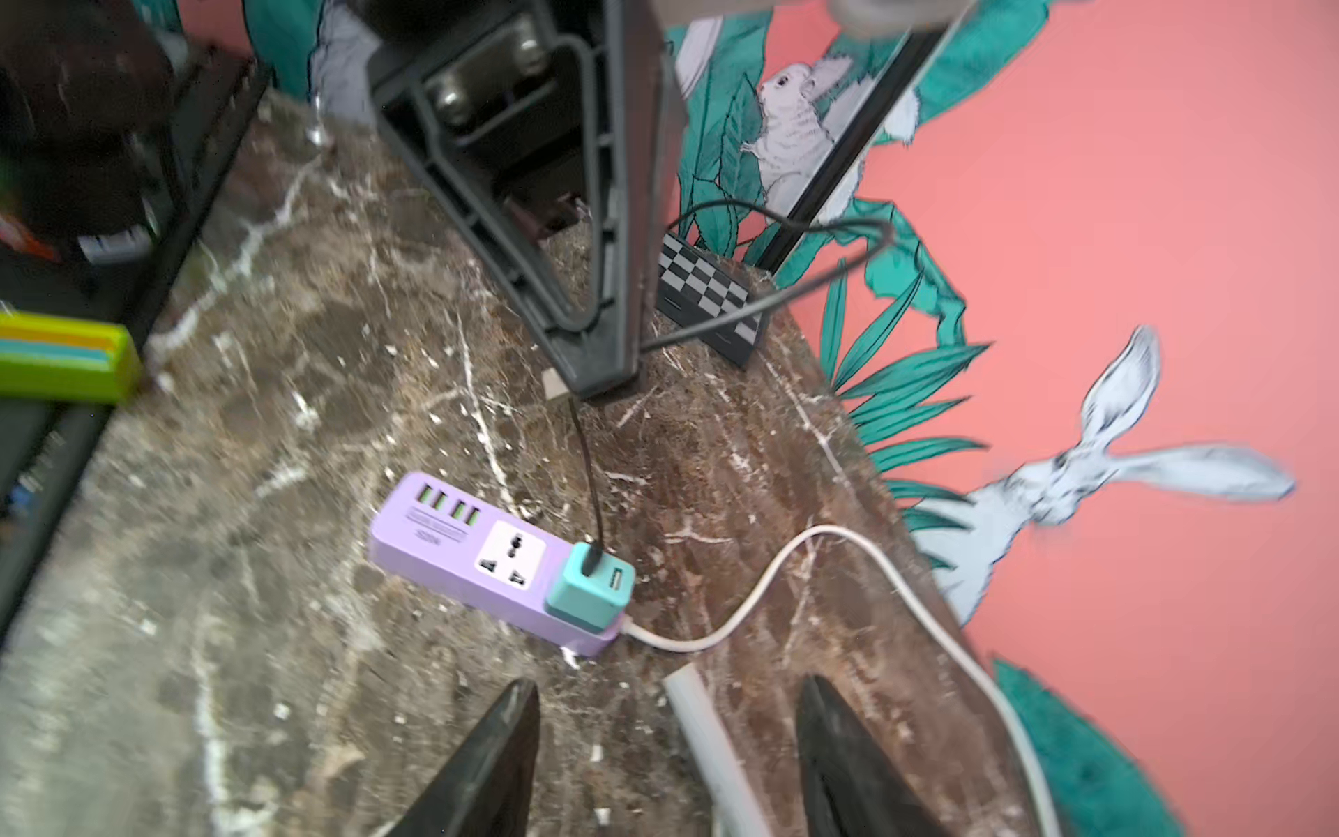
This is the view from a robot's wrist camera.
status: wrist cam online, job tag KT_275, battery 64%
Question: Let me check the distance from the teal adapter @ x=591, y=587 to the purple power strip @ x=465, y=542. [centimeters]
Answer: around 8.6 cm

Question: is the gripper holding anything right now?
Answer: No, nothing between the fingers looks gripped.

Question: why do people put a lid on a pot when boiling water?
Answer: The lid traps heat and steam, so the water boils faster and uses less energy.

Question: How broad is the teal adapter @ x=591, y=587? [centimeters]
Answer: around 4.0 cm

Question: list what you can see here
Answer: A power strip with a plug-in adapter, some cables, a white stick-like object, a checkered dark box, a yellow-green item, a dark gripper and a wall mural with rabbits and leaves.

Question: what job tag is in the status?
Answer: The job tag is KT_275.

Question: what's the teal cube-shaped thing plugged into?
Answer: It's plugged into the purple power strip, at the end where the white cord comes out.

